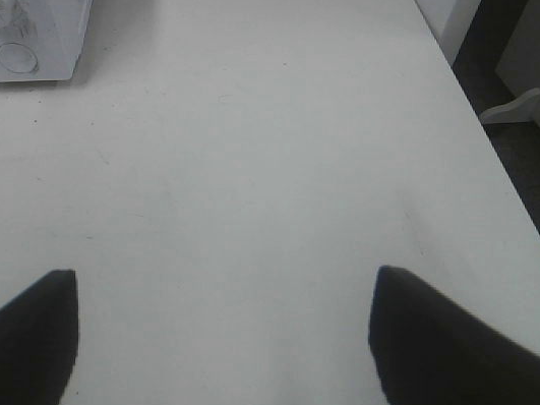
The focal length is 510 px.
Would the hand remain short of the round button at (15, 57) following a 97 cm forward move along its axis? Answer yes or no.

No.

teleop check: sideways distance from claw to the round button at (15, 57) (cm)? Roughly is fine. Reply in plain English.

Seen from the wrist camera, the round button at (15, 57) is offset from the fingertips by 19 cm left.

